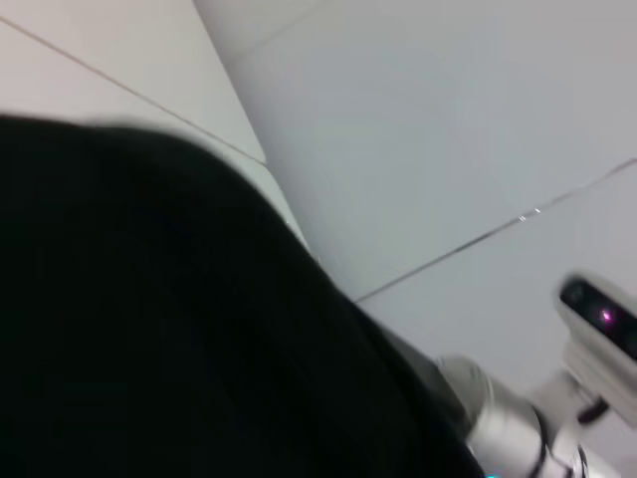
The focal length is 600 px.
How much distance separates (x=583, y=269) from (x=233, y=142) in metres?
0.403

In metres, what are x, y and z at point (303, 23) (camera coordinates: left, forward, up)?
(0.011, 0.765, 0.275)

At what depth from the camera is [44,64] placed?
38.1cm

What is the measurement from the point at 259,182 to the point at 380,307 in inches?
8.24

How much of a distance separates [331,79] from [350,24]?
0.069 metres

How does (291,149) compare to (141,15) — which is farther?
(291,149)

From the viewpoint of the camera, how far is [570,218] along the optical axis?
665 millimetres

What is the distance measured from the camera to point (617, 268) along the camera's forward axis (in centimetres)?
65.0

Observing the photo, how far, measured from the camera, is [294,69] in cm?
76.8

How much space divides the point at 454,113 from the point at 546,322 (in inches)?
10.16

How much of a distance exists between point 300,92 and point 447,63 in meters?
0.182

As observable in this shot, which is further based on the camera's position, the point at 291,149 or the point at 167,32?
the point at 291,149

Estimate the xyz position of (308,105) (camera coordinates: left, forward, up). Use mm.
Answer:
(4, 762, 173)

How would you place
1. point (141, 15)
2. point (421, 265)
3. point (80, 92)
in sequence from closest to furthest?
point (80, 92)
point (141, 15)
point (421, 265)

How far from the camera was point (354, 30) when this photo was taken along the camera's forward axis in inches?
29.27

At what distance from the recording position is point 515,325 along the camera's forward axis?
68.5 centimetres

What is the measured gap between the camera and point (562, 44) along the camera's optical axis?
2.192 ft

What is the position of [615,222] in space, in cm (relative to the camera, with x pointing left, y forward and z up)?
(-32.3, 65.0, 2.1)

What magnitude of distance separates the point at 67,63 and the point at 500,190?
47.3 centimetres

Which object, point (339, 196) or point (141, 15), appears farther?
point (339, 196)

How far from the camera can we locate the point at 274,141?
77.6 cm

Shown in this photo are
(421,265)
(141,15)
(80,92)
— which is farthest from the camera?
(421,265)

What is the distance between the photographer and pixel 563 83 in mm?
668
